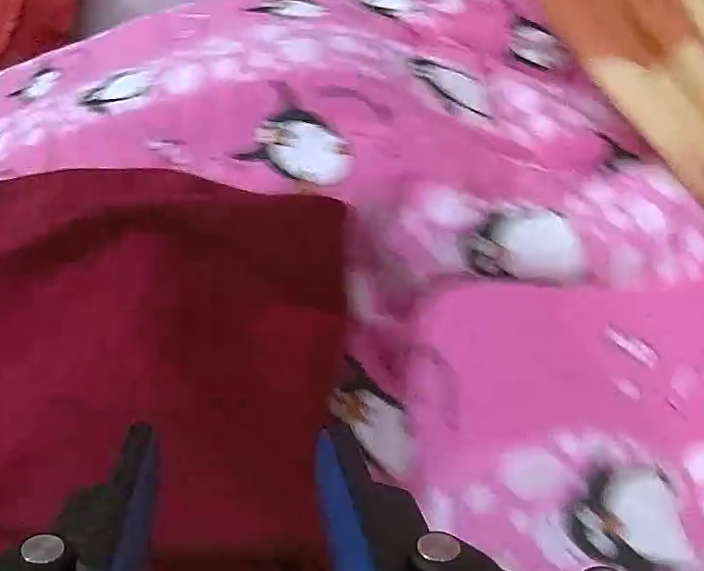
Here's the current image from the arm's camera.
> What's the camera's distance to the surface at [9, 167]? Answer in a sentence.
The z-distance from the camera to the surface at [9, 167] is 27 centimetres.
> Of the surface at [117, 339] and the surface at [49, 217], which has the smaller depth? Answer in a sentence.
Depth-wise, of the surface at [117, 339] and the surface at [49, 217], the nearer is the surface at [117, 339].
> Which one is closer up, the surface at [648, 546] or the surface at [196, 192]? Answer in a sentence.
From the camera's viewpoint, the closer of the surface at [648, 546] and the surface at [196, 192] is the surface at [648, 546].
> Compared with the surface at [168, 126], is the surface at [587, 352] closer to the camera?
yes
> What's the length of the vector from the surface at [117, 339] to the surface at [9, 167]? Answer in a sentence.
The estimated distance from the surface at [9, 167] to the surface at [117, 339] is 16 centimetres.
